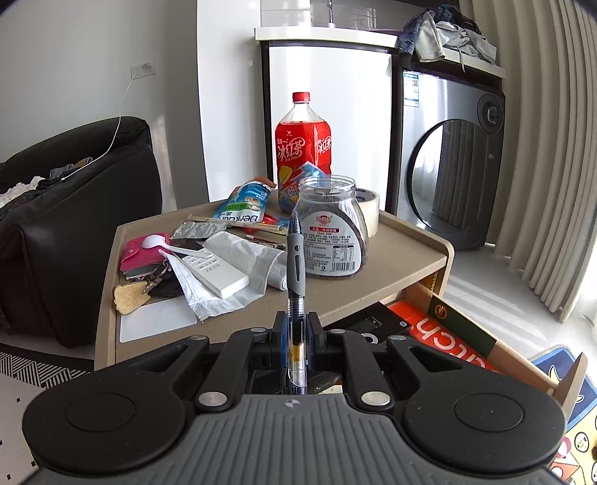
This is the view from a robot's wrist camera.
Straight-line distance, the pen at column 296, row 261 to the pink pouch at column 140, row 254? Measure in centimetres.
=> 30.1 cm
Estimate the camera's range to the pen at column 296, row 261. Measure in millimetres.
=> 134 mm
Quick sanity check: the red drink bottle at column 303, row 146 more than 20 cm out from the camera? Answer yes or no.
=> Yes
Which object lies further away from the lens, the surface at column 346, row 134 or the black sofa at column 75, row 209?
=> The surface at column 346, row 134
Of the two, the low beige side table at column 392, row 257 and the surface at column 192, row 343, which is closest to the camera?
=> The surface at column 192, row 343
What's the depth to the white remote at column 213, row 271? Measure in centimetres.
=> 30.9 cm
